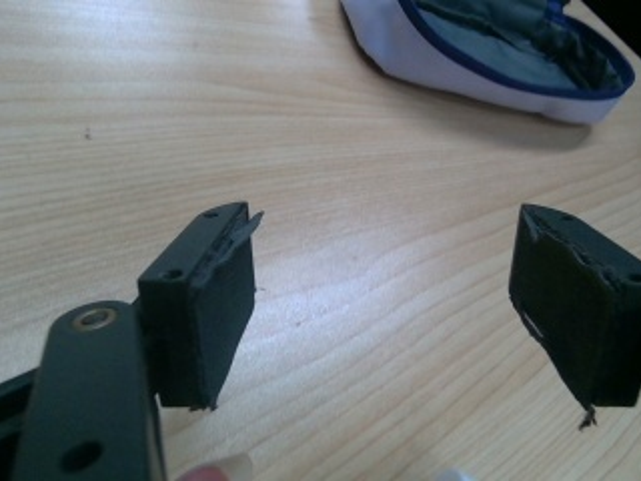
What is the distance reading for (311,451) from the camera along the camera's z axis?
0.13 metres

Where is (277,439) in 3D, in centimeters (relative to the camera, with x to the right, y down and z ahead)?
(-1.3, 5.9, 13.1)

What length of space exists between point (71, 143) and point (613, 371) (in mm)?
177

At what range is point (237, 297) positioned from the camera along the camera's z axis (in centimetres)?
9.4

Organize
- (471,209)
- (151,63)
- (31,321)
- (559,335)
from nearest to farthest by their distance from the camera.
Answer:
(559,335)
(31,321)
(151,63)
(471,209)

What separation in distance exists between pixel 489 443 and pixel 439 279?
0.07m

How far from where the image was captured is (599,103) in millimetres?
278

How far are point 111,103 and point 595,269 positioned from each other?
0.585 ft

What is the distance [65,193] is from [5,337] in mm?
50

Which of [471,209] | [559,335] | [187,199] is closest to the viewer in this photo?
[559,335]

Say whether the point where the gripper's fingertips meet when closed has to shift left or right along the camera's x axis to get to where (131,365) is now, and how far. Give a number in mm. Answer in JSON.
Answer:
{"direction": "left", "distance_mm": 40}

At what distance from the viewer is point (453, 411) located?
0.15 metres

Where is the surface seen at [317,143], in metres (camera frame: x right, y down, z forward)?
(-0.001, -0.046, 0.208)

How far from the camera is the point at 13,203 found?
0.14 metres

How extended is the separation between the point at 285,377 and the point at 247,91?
0.14 meters

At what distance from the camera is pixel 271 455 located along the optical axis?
0.419 ft

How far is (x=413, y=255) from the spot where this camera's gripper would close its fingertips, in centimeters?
8.9

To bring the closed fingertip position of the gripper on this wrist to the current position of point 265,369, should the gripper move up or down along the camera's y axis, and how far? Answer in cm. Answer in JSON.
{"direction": "down", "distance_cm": 4.6}

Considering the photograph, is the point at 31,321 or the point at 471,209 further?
the point at 471,209

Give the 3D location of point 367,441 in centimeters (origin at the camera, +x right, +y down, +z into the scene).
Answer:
(1.5, 6.5, 13.9)

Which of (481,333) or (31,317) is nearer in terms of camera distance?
(31,317)

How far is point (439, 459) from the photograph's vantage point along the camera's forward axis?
143mm

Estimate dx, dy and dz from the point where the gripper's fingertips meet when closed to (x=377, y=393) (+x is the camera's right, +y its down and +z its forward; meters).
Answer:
(0.006, 0.058, 0.042)

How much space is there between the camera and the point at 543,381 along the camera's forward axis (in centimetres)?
17.7

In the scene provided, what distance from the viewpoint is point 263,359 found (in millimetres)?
143

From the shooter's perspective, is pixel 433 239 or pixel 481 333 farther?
pixel 433 239

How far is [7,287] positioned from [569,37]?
1.361 ft
